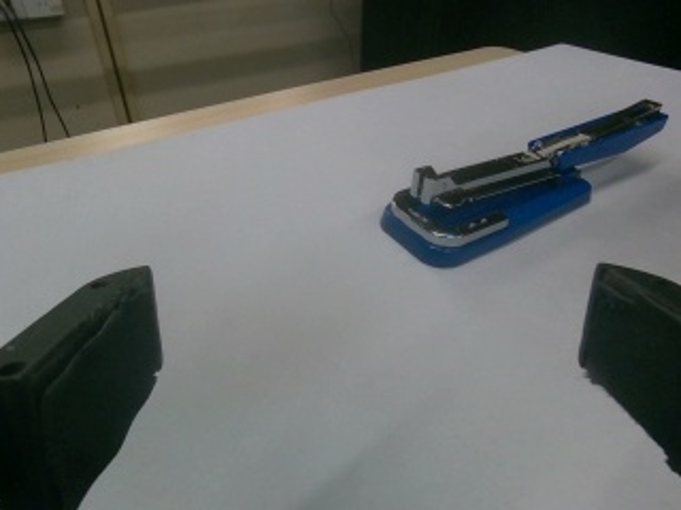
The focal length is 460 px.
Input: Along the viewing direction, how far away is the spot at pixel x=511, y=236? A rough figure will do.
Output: 26 centimetres
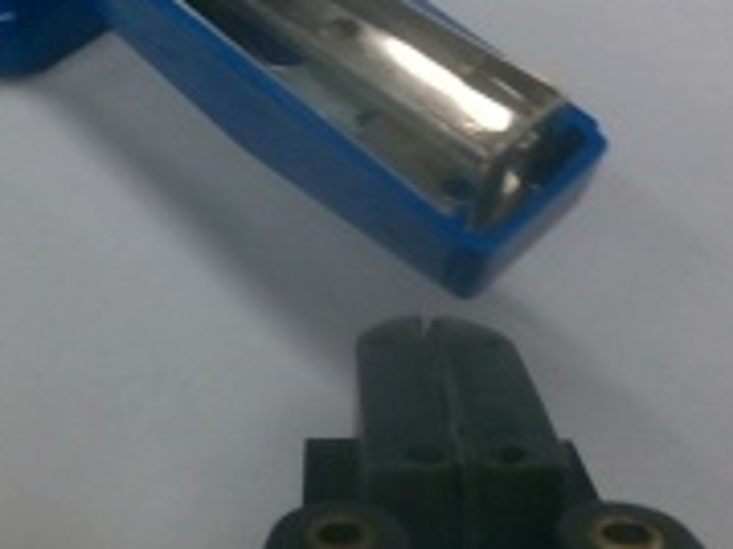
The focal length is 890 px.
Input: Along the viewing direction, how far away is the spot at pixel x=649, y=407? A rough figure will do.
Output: 13 centimetres
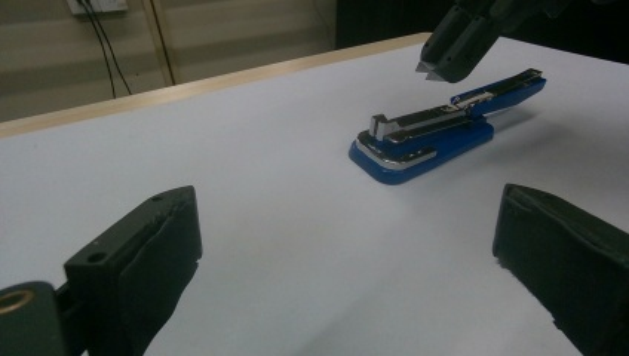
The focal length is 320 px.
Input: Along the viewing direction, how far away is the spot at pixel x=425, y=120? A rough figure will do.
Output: 26 centimetres
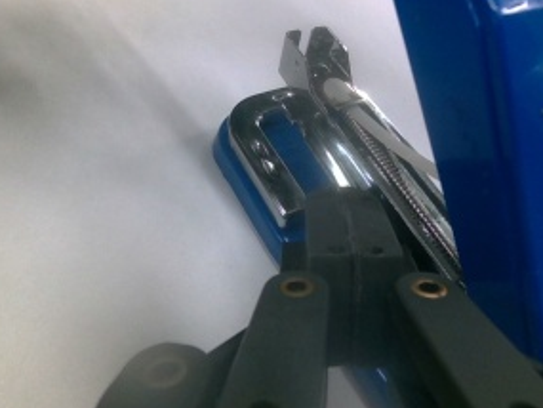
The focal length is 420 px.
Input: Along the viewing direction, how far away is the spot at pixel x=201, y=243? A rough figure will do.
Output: 12 centimetres
